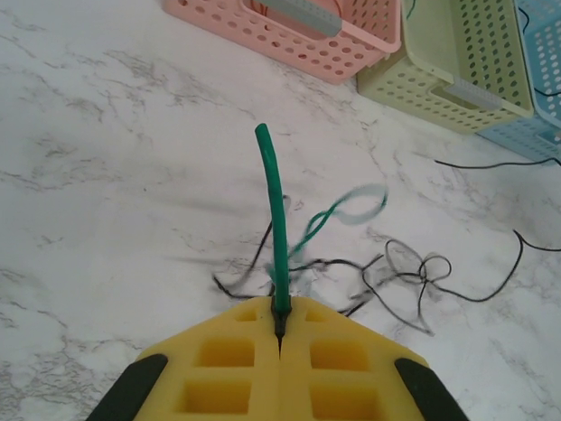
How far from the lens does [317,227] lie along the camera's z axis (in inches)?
13.08

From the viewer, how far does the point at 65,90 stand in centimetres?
25.5

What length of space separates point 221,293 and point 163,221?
0.07 metres

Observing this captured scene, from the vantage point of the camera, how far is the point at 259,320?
3.12 inches

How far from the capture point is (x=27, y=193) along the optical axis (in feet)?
0.75

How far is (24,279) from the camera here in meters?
0.22

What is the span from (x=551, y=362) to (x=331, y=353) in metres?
0.54

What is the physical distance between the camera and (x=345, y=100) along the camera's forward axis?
39.0 cm

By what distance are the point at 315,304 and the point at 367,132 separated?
0.34m

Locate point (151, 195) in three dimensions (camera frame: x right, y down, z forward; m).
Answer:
(-0.098, -0.011, 0.267)

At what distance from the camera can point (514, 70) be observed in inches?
17.41

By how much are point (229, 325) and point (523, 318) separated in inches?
19.97

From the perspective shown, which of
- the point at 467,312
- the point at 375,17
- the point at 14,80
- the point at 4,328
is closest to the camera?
the point at 4,328

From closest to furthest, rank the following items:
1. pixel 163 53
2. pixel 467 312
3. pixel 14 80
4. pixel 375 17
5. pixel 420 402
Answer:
pixel 420 402, pixel 14 80, pixel 163 53, pixel 375 17, pixel 467 312

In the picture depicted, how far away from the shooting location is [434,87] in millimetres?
367

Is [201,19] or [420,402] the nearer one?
[420,402]

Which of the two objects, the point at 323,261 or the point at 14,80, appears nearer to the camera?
the point at 14,80

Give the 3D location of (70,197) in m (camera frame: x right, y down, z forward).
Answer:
(-0.146, -0.009, 0.241)

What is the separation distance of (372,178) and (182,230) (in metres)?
0.21

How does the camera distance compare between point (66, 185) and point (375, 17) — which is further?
point (375, 17)

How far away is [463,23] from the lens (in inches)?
20.31

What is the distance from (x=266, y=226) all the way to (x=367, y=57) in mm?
186

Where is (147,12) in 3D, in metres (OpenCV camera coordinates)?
(-0.115, -0.172, 0.302)
